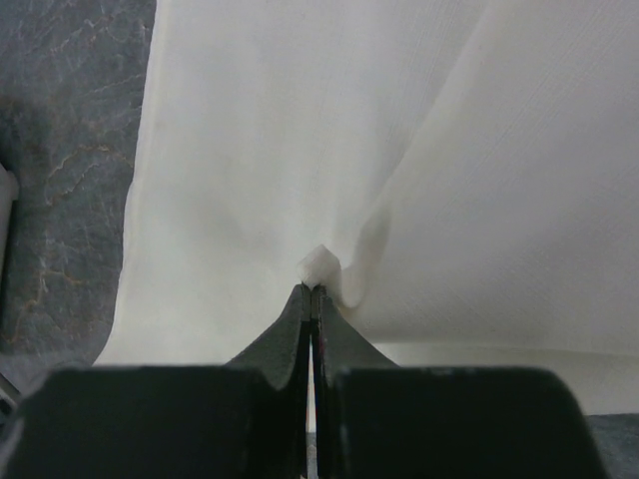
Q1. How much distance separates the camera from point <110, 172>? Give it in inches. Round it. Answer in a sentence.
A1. Point <110, 172> sits 11in from the camera.

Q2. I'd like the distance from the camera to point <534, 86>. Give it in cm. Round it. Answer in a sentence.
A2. Relative to the camera, point <534, 86> sits at a depth of 12cm.

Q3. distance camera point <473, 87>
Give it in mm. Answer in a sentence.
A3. The depth of point <473, 87> is 133mm.

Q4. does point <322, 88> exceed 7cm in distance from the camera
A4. yes

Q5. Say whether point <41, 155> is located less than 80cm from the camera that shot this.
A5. yes

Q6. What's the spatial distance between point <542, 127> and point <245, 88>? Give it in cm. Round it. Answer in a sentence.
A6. The distance from point <542, 127> to point <245, 88> is 13cm.

